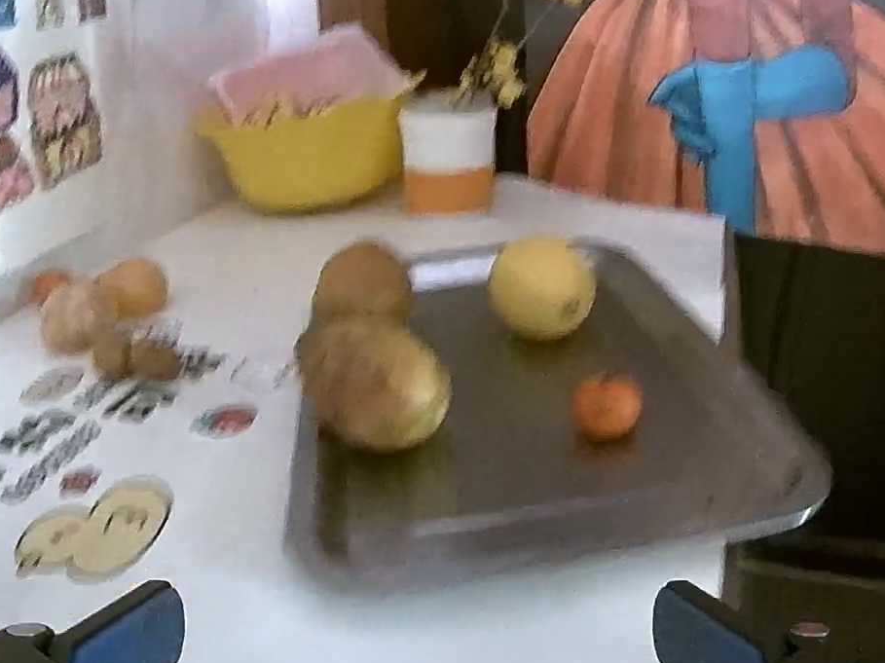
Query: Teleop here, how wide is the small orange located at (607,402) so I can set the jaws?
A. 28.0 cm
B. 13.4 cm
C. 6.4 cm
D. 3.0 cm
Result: D
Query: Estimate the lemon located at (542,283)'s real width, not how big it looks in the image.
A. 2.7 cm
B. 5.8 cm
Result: B
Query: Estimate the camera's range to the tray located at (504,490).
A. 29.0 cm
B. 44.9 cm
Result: A
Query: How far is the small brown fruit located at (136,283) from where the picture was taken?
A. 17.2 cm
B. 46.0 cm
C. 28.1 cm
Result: B
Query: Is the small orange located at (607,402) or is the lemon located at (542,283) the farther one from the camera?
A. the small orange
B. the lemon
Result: B
